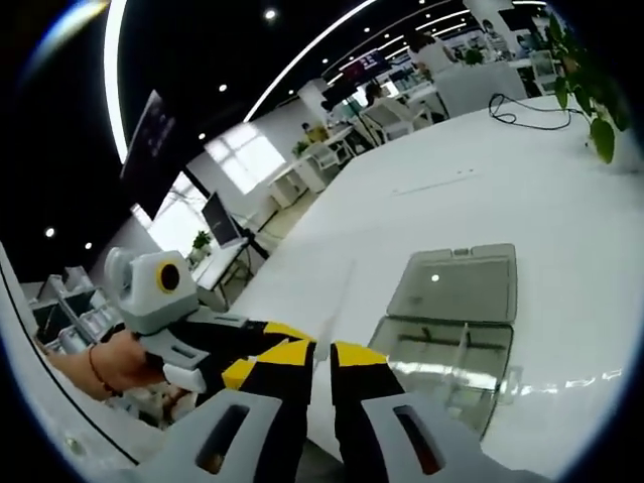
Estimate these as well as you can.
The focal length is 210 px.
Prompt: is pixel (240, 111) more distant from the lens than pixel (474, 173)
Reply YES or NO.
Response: YES

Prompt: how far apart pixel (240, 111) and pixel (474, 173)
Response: Close to 5.65 meters.

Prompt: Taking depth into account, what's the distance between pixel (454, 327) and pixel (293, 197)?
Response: Around 4.93 meters.

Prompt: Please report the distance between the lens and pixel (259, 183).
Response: 5.00 meters or so.

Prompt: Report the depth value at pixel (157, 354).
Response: Depth: 0.10 meters.

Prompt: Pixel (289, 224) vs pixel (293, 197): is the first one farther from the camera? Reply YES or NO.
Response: NO

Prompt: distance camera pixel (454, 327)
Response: It's roughly 0.18 meters from the lens.

